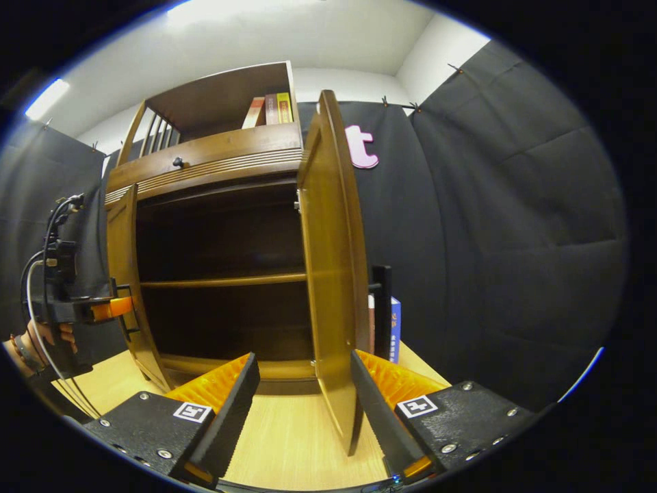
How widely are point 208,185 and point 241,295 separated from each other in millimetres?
565

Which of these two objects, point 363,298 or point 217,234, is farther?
point 217,234

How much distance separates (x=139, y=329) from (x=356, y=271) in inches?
17.01

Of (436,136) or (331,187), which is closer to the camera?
(331,187)

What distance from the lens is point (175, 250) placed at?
0.770 m

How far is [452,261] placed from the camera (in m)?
0.934

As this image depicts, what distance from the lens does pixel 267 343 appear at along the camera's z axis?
0.699 metres

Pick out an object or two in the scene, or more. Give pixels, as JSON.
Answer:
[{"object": "wooden floor", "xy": [287, 438]}]

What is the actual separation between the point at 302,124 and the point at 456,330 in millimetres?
1416

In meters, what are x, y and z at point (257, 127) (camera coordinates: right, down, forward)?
(-0.159, -0.331, 0.440)

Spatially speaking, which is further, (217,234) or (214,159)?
(217,234)

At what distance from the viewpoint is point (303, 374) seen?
0.484m

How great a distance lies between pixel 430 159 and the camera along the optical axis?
994 millimetres

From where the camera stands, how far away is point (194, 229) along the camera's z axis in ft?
2.578

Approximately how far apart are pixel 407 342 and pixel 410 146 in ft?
3.741

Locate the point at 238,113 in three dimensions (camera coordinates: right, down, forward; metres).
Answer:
(-0.379, -0.701, 0.766)

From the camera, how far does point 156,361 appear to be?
27.3 cm

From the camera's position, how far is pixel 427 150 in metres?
1.003
